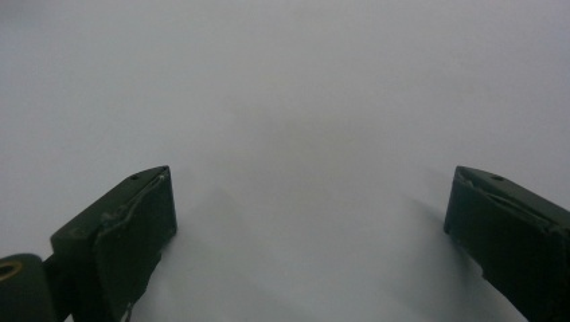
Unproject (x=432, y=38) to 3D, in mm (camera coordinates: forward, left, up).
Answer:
(166, -85, 71)

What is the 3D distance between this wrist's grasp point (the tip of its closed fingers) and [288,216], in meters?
0.017

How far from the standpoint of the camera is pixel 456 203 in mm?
81

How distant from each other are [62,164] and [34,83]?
0.060 m

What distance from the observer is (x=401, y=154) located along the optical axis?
0.117 metres

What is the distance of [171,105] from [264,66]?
51mm

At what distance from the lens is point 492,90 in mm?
139

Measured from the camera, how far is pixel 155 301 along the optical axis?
8.6 cm

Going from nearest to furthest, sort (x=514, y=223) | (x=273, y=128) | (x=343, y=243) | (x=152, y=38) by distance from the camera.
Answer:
(x=514, y=223) → (x=343, y=243) → (x=273, y=128) → (x=152, y=38)

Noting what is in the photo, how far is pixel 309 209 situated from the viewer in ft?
0.339

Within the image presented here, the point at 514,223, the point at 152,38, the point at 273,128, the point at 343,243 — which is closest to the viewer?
the point at 514,223

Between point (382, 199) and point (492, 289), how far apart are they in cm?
4.1

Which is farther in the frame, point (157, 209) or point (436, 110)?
point (436, 110)

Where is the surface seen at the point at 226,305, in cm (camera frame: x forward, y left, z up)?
(8.6, 1.7, -4.2)

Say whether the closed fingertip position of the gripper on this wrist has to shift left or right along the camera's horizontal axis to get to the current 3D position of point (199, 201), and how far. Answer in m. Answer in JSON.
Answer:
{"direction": "left", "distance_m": 0.039}

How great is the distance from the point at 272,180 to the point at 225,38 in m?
0.101

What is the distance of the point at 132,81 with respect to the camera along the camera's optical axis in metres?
0.145

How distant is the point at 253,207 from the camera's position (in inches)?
4.10

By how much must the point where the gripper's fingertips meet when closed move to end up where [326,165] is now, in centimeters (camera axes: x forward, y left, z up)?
(0.2, -0.7, 0.7)

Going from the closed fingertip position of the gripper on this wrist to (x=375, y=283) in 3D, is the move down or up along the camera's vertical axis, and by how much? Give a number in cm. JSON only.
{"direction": "down", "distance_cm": 2.9}

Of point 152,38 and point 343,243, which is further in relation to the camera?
point 152,38

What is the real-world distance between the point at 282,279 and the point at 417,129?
0.084 m

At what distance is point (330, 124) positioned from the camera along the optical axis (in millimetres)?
127

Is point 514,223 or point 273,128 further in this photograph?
point 273,128

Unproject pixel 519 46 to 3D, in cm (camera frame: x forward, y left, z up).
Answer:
(16.1, -13.1, 6.4)

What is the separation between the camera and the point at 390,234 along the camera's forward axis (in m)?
0.098

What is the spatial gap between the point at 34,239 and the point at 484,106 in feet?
0.612
